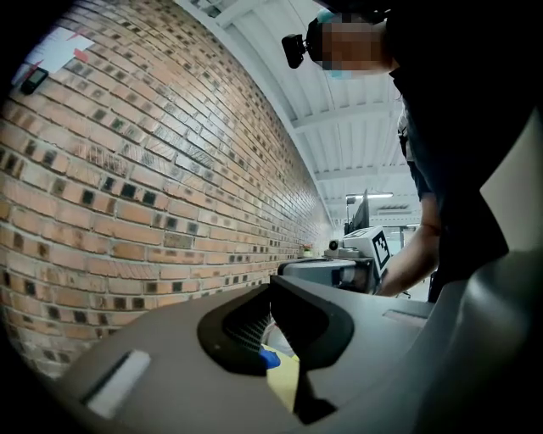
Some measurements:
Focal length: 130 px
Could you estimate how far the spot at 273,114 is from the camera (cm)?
Estimated at 114.5 cm.
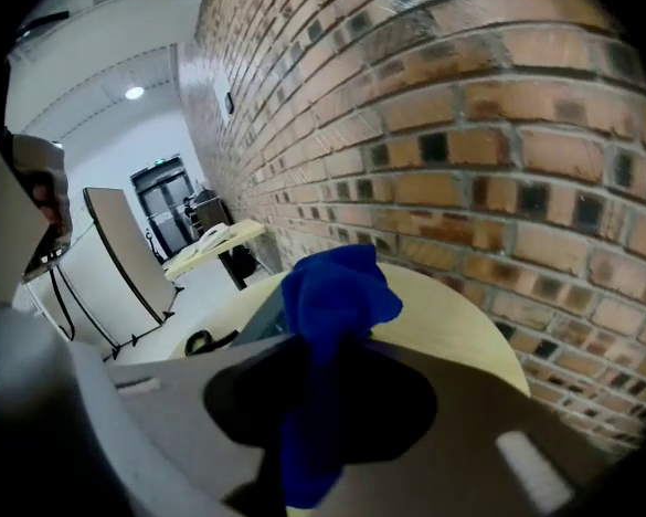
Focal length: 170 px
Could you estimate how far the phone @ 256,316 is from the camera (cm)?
Estimated at 23.2 cm.
